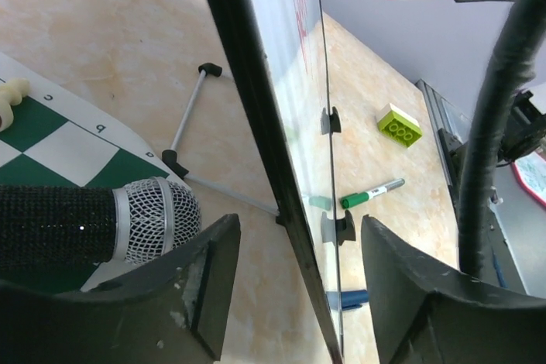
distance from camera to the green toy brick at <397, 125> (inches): 20.2
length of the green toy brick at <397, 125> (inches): 3.0
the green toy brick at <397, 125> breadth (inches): 1.8
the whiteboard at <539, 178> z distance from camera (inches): 35.8
